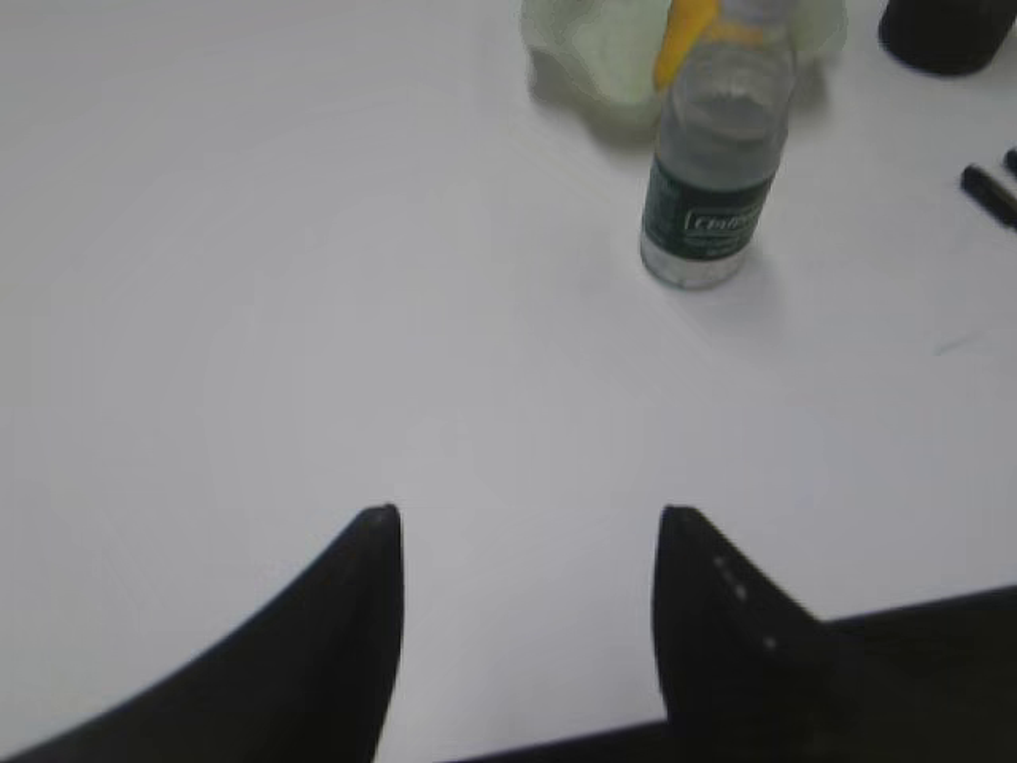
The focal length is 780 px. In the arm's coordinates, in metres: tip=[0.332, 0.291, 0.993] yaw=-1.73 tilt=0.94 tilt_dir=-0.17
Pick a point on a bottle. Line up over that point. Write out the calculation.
Bottle: at (722, 139)
Spot straight below the gripper: (503, 751)
Offset right in the picture ≈ 0.092 m
Offset up in the picture ≈ 0.234 m
Picture right, in the arm's axes = (cos(yaw), sin(yaw)) = (cos(-1.73), sin(-1.73)) = (-0.159, -0.987)
Picture up, in the arm's axes = (-sin(yaw), cos(yaw)) = (0.987, -0.159)
Move = offset right × picture right + offset up × picture up = 0.092 × (-0.159, -0.987) + 0.234 × (0.987, -0.159) = (0.216, -0.128) m
Target = tip + move = (0.332, 0.291) + (0.216, -0.128) = (0.548, 0.163) m
Distance to move = √(0.216² + (-0.128)²) = 0.251 m
Lined up already (within 0.02 m)? 0.251 ≥ 0.02, so no
